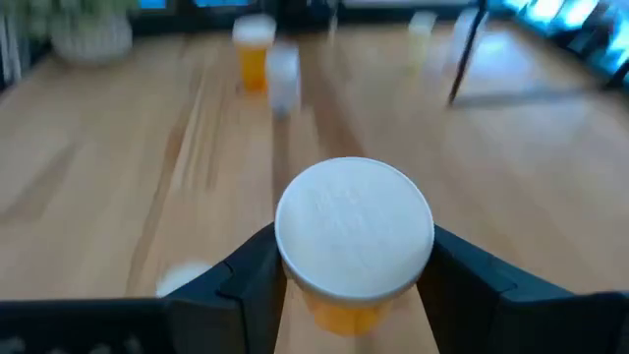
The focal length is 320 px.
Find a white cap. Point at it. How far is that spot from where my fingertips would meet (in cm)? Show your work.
Where the fingertips would meet: at (349, 232), depth ≈ 10.9 cm
White cap: at (355, 226), depth ≈ 8.4 cm
Forward = object depth - fingertip depth = 8.4 - 10.9 = -2.5 cm
Right of the fingertips ≈ -0.1 cm
Down from the fingertips ≈ -0.6 cm
Total distance = sqrt(forward^2 + right^2 + down^2) = sqrt((-2.5)^2 + (-0.1)^2 + (-0.6)^2) = 2.6 cm
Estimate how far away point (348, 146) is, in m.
0.31
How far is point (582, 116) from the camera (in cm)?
34.5
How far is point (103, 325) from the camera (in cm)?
3.5
